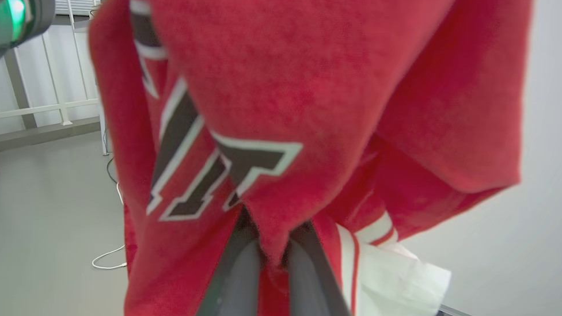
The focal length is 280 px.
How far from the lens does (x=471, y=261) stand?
596 millimetres

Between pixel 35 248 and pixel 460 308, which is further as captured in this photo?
pixel 35 248

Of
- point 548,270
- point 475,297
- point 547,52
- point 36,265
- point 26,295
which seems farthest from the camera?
point 36,265

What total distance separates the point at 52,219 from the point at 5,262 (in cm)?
24.9

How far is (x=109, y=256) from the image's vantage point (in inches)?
34.98

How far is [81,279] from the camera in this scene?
0.79 metres

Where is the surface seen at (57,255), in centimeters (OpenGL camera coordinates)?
(-74.2, -32.3, -88.4)

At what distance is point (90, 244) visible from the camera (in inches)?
37.03

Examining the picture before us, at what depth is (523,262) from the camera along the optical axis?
1.778ft

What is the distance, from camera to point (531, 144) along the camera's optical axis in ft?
1.61

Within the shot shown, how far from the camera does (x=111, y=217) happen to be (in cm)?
109.4

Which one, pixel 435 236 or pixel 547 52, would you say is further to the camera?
pixel 435 236

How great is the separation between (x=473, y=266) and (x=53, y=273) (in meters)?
1.14

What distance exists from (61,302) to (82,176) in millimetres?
831

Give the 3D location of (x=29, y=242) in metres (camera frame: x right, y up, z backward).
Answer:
(-0.895, -0.297, -0.941)

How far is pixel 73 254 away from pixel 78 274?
0.12 m

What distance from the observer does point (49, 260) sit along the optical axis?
863 mm
